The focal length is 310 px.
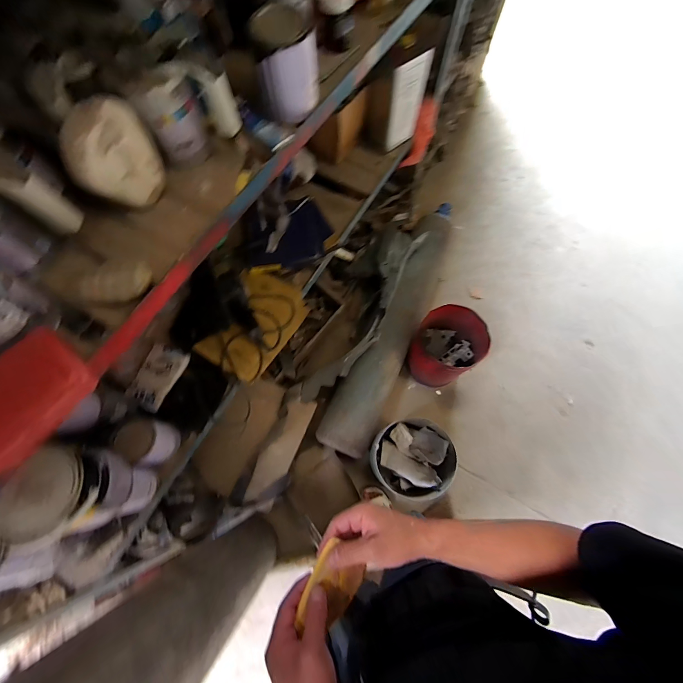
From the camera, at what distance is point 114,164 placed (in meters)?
0.46

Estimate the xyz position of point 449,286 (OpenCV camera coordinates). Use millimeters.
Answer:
(533, -274, 1544)

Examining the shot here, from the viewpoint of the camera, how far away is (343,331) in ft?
4.77

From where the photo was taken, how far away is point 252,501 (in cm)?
106.5

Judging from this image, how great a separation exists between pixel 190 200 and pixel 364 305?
38.32 inches

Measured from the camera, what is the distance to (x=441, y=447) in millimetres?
1091

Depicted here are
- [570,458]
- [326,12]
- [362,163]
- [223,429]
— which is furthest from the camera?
[570,458]

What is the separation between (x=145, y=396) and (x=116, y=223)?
537 millimetres

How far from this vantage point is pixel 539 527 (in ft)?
1.24

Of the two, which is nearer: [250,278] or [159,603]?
[159,603]

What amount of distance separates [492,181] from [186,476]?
6.838 feet

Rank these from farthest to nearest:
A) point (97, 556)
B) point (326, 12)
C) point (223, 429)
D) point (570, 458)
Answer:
point (570, 458) > point (223, 429) > point (97, 556) > point (326, 12)

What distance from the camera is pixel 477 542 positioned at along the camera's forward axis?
14.71 inches

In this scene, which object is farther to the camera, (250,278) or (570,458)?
(570,458)

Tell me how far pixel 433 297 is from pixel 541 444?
823mm

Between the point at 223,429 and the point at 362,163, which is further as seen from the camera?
the point at 362,163

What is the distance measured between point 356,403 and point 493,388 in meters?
0.71

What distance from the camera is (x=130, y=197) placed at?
48.7 cm

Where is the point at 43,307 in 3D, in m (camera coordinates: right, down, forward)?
(-0.424, -0.049, 0.443)

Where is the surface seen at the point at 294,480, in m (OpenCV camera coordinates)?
(-0.185, 0.548, 1.231)

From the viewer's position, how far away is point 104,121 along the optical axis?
1.445 feet

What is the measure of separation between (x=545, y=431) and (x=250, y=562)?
4.227 feet

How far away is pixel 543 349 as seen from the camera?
149.8cm
